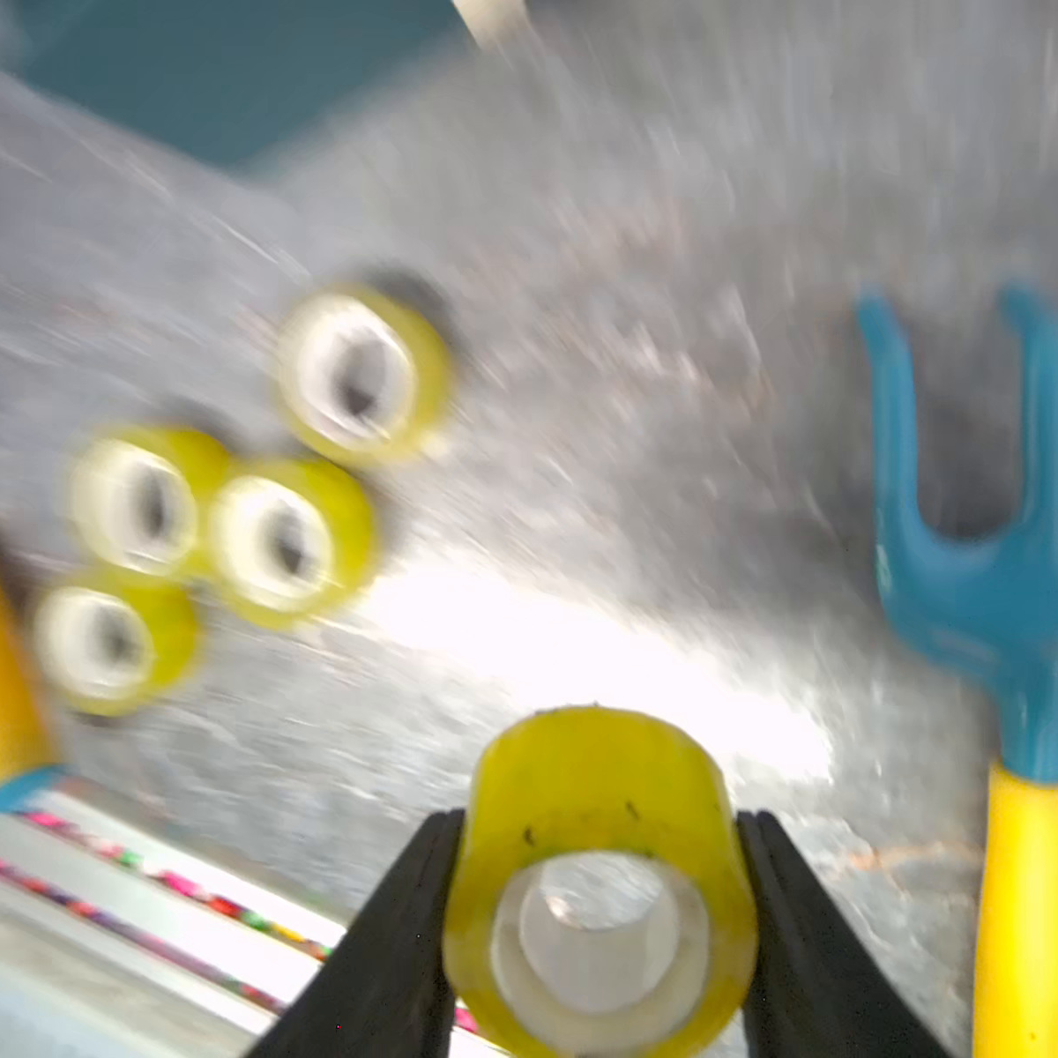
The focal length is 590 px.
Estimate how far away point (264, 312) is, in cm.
18.8
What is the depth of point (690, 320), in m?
0.16
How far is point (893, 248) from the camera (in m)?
0.15
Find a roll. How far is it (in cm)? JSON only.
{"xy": [597, 780], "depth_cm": 7.6}
